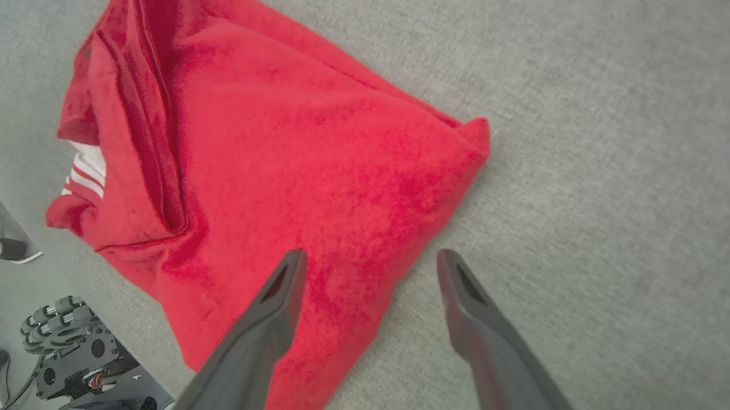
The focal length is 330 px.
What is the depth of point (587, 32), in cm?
14.6
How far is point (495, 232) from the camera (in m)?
0.145
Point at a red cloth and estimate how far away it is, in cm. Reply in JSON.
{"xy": [275, 156], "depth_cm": 15.1}
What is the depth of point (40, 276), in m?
0.729
